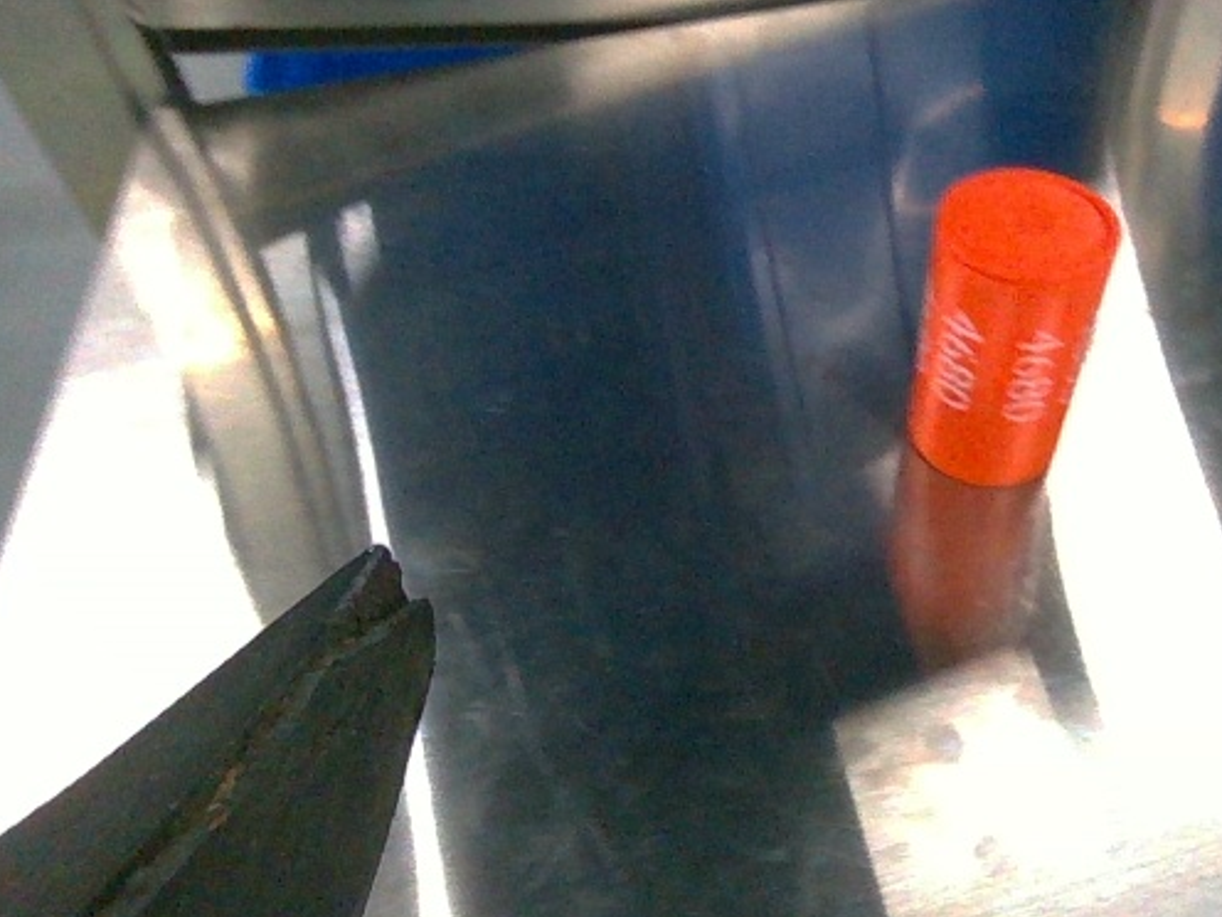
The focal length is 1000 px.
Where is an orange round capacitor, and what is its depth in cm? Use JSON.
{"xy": [1026, 237], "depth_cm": 24.9}
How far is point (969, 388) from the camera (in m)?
0.269
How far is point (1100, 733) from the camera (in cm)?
23.7
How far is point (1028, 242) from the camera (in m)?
0.248
